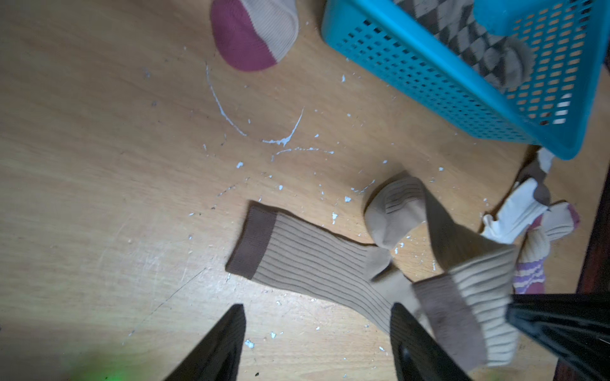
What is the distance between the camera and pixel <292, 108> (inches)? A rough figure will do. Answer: 9
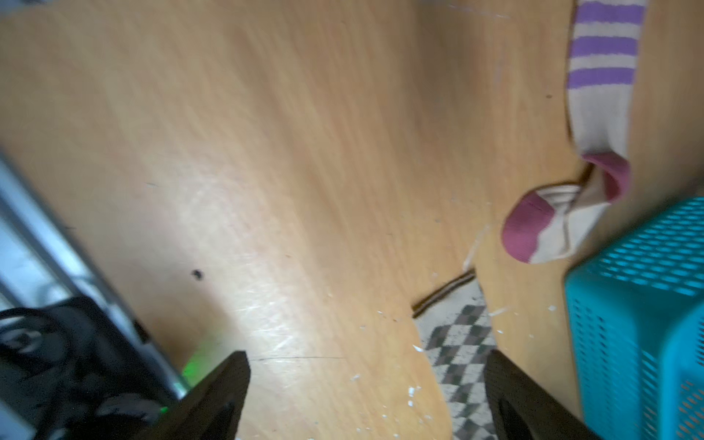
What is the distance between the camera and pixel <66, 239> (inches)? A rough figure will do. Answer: 6
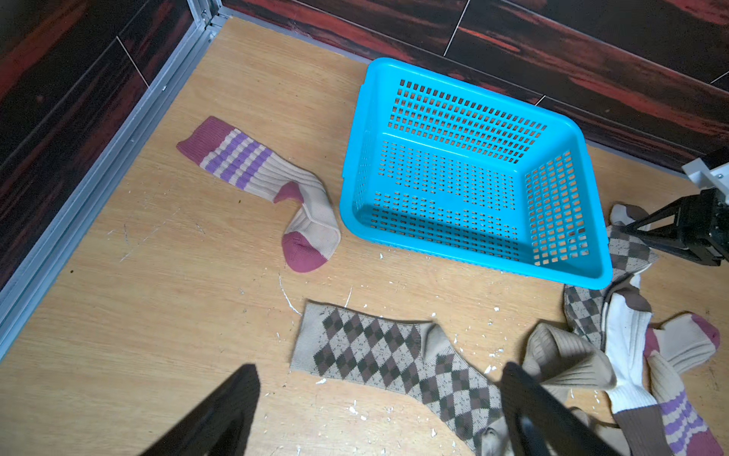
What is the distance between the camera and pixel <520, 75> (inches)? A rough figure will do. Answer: 19
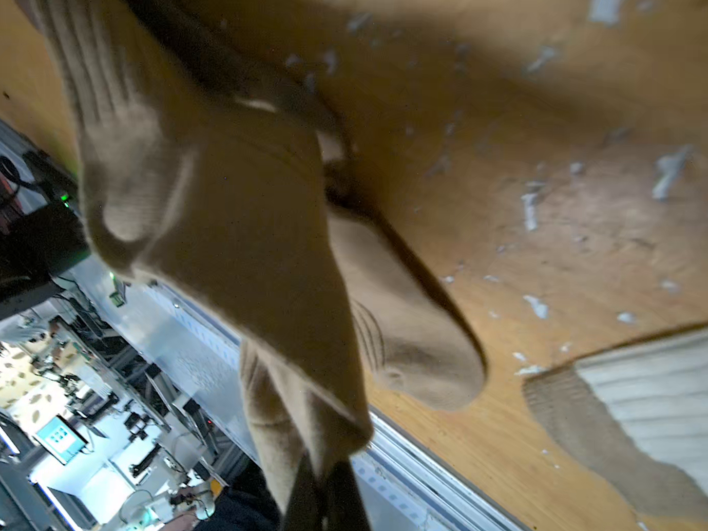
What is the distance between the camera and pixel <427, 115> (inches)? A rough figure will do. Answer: 4
